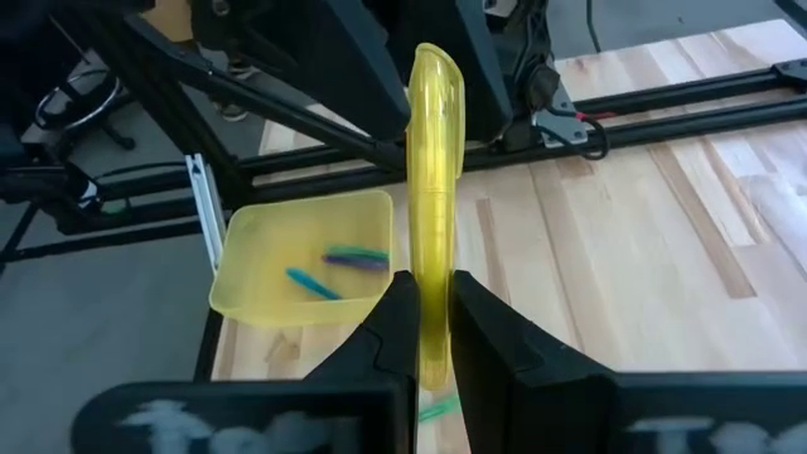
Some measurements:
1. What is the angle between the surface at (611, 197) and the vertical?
90°
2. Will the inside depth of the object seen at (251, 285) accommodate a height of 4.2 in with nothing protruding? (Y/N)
N
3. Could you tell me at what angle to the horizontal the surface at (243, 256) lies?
85°
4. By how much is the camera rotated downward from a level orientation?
55°
